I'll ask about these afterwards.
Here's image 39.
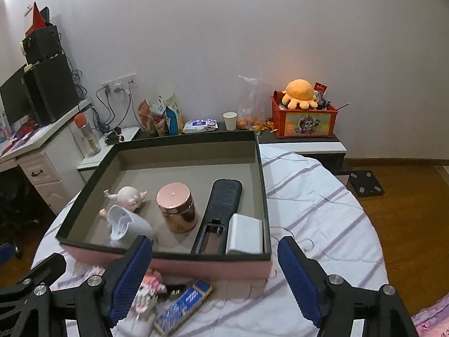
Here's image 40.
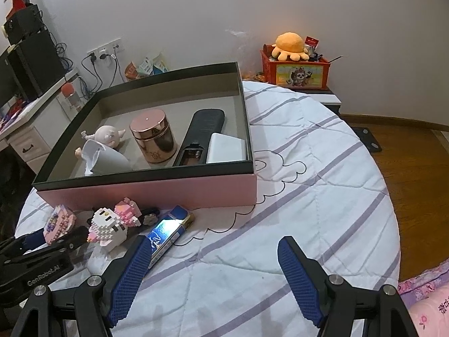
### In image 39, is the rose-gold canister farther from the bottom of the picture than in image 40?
no

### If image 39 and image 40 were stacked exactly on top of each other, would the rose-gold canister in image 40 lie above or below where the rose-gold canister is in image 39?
above

